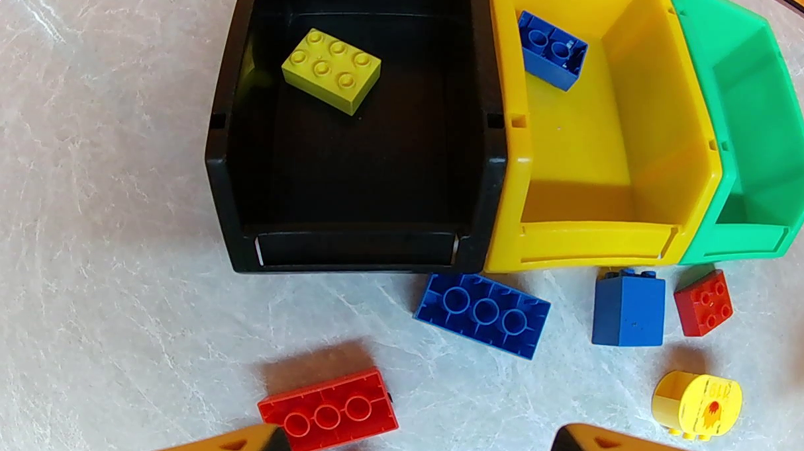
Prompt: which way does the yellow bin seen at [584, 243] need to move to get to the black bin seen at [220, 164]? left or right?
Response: Left

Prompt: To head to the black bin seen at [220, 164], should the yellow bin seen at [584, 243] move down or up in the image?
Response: Up

